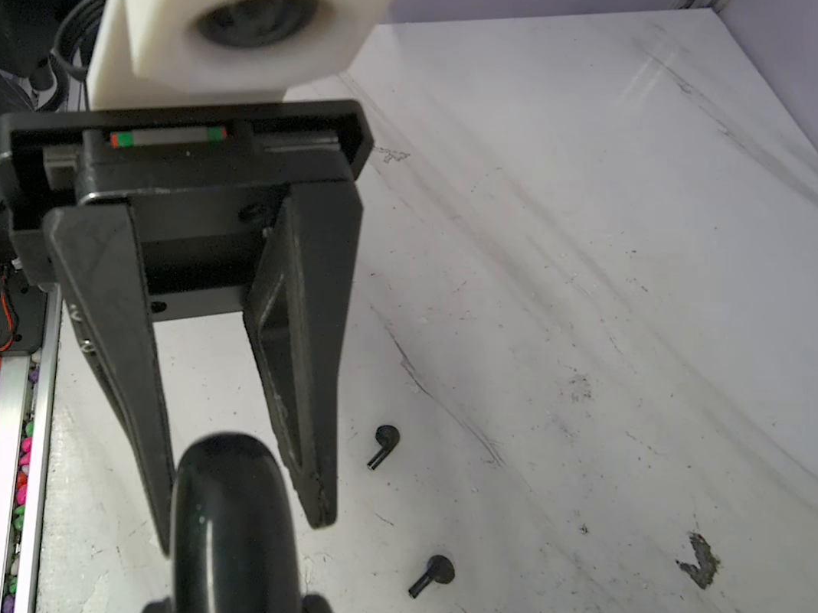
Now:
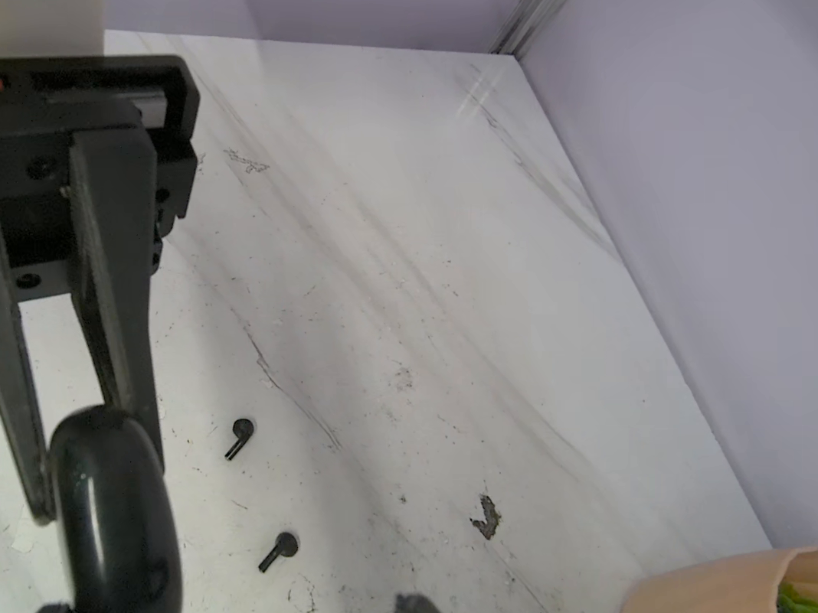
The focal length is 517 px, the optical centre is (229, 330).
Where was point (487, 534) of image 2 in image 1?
[701, 582]
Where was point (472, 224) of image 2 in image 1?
[663, 207]
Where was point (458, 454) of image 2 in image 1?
[655, 480]
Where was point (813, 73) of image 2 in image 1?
out of view
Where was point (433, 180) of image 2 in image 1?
[608, 158]
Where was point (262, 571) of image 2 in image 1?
[412, 596]
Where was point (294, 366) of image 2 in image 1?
[444, 370]
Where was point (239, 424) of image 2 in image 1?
[382, 431]
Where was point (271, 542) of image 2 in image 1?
[422, 564]
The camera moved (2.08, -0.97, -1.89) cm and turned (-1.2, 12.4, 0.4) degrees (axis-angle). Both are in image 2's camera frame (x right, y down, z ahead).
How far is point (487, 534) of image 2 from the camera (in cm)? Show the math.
In image 1: (701, 582)
Lens distortion: small, but non-square pixels can throw off triangulation
Depth ~ 41.2 cm
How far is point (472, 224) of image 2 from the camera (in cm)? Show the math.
In image 1: (663, 207)
Lens distortion: small, but non-square pixels can throw off triangulation
Depth ~ 55.2 cm
